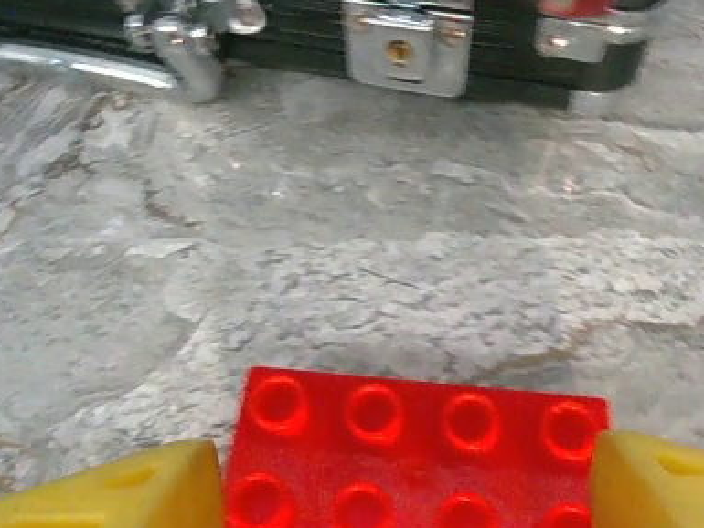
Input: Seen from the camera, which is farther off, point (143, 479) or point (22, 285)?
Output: Point (22, 285)
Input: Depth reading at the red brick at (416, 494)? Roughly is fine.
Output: ~115 mm
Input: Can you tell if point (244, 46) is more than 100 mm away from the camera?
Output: Yes
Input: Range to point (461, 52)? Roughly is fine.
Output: ~149 mm
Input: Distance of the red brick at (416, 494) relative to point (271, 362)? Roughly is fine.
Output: ~47 mm
